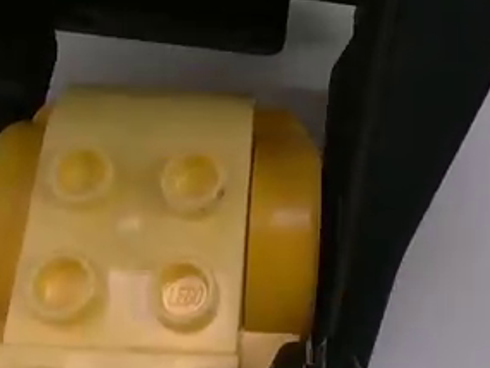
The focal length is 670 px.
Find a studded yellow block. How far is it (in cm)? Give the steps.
Pixel: (133, 248)
Endpoints: (29, 214), (245, 229)
Apparent size = √((245 - 29)² + (229 - 214)²) = 217 px
True size ≈ 3.1 cm
Distance from the camera = focal length × true size / apparent size = 670 × 3.1 / 217 = 9.6 cm
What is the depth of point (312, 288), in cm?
10.2
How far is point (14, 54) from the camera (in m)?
0.12
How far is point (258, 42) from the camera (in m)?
0.14
